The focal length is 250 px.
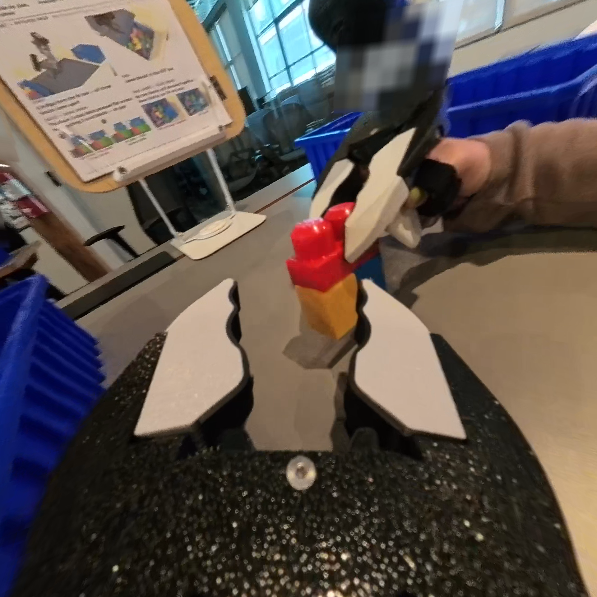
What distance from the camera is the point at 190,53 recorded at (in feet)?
1.46

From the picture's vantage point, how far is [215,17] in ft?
14.88

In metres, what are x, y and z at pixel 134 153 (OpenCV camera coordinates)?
(-0.275, -0.244, 0.421)

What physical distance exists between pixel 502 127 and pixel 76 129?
22.30 inches

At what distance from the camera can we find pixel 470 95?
17.51 inches

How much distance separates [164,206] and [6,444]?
5.430 ft

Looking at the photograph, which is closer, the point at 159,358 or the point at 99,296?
the point at 159,358

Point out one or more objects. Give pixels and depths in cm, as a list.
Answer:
- yellow block (329, 310): 16.5 cm
- red block (318, 250): 15.3 cm
- table (484, 339): 17.2 cm

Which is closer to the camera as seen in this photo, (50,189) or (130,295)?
(130,295)

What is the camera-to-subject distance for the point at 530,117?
0.747ft

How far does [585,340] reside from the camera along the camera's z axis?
151 mm

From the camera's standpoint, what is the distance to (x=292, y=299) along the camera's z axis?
0.28 metres

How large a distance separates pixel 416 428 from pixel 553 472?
0.11m

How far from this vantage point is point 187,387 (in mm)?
71

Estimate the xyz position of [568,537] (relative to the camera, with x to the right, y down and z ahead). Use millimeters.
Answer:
(103, 91, 95)

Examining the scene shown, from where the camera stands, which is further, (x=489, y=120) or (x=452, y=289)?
(x=489, y=120)

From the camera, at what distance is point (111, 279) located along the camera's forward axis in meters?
0.53

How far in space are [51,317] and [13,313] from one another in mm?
74
